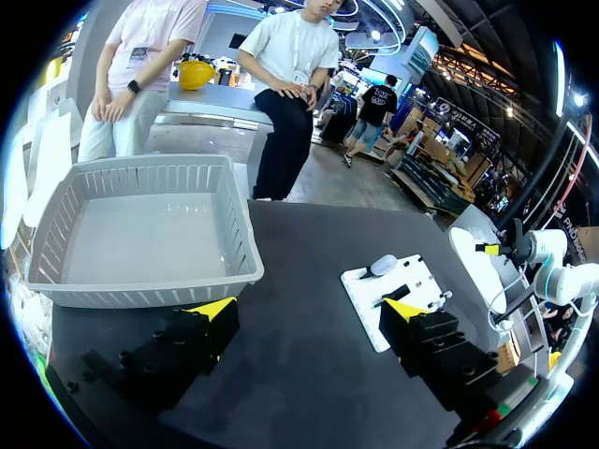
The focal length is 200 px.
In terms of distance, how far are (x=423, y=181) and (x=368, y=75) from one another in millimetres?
3139

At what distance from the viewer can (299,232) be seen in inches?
14.03

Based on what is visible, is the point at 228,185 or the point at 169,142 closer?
the point at 228,185

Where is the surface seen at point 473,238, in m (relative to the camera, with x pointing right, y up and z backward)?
(1.135, -0.064, -1.008)

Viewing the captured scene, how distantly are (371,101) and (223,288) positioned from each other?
2770 mm

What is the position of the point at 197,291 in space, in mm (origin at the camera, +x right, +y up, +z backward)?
(-113, -63, -169)

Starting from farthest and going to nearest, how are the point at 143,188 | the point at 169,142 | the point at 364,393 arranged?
1. the point at 169,142
2. the point at 143,188
3. the point at 364,393

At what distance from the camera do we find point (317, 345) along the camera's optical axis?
0.22 meters

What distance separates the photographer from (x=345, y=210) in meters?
0.49

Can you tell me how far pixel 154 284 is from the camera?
13.4cm

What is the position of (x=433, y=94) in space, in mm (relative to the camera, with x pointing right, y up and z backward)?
(3598, 3847, -3808)

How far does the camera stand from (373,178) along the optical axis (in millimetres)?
2655

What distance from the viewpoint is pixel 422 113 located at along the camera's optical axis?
13.680ft

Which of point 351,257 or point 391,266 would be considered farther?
point 351,257

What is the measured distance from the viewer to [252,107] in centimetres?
80.8

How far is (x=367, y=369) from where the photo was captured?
0.22 metres

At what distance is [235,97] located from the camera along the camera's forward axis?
2.785ft

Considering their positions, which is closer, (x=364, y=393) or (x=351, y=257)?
(x=364, y=393)

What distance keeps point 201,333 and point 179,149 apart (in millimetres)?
1983

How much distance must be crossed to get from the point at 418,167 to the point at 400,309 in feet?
10.86

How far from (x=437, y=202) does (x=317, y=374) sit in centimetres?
299.7

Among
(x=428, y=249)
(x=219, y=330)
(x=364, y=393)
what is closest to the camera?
(x=219, y=330)

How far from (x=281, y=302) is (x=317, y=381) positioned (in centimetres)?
11.7
